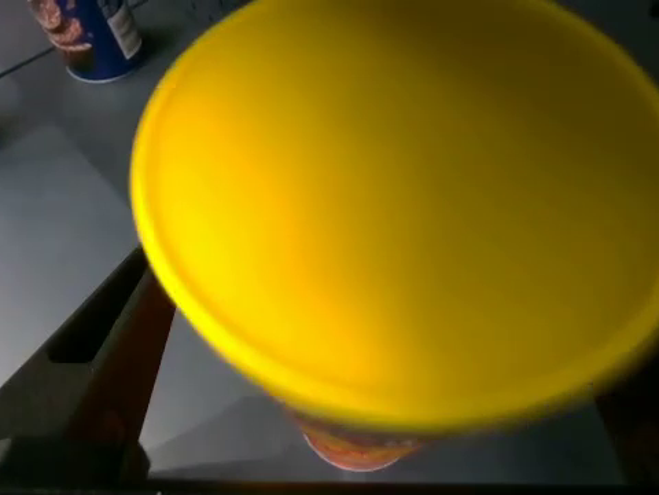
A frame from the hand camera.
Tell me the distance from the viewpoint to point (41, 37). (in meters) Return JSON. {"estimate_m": 0.399}
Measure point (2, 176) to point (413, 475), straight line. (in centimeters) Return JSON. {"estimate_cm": 33.6}
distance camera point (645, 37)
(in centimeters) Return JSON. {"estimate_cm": 15.7}
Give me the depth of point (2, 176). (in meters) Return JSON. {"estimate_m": 0.320}
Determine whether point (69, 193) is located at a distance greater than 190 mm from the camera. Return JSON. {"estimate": true}
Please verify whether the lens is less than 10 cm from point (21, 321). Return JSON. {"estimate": false}
